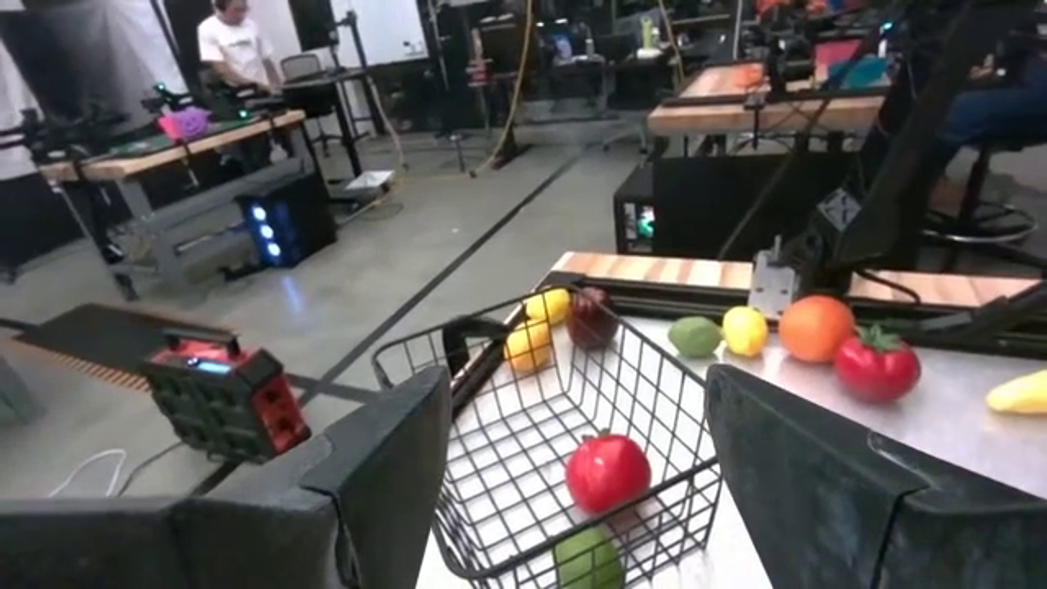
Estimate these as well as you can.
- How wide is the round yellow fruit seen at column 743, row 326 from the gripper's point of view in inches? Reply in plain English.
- The width of the round yellow fruit seen at column 743, row 326 is 1.9 inches.
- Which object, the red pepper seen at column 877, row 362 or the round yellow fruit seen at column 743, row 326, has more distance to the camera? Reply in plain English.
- Of the red pepper seen at column 877, row 362 and the round yellow fruit seen at column 743, row 326, the one with the larger depth is the round yellow fruit.
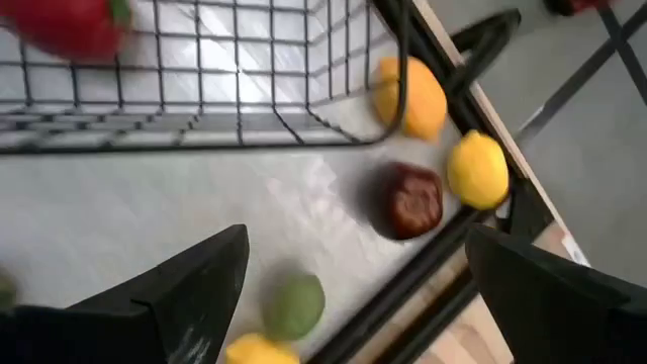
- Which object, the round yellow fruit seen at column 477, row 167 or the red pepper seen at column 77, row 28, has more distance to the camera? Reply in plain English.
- Of the round yellow fruit seen at column 477, row 167 and the red pepper seen at column 77, row 28, the one with the larger depth is the round yellow fruit.
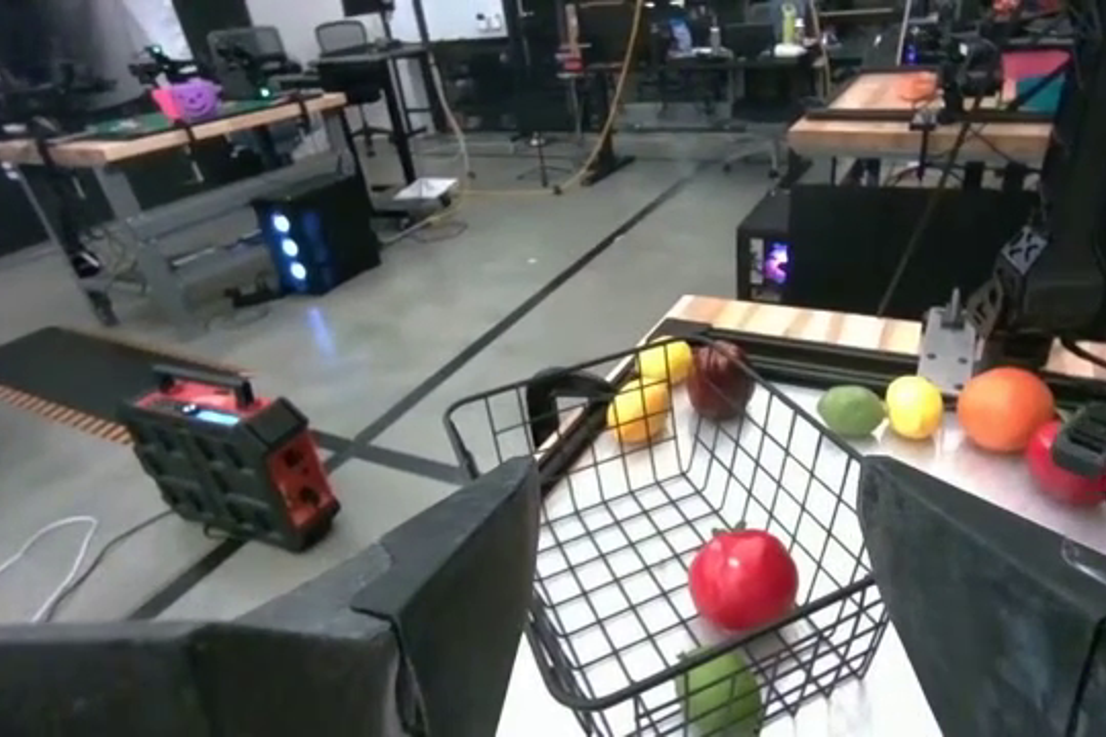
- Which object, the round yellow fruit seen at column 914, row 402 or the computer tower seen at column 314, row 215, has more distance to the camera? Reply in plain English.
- Of the round yellow fruit seen at column 914, row 402 and the computer tower seen at column 314, row 215, the one with the larger depth is the computer tower.
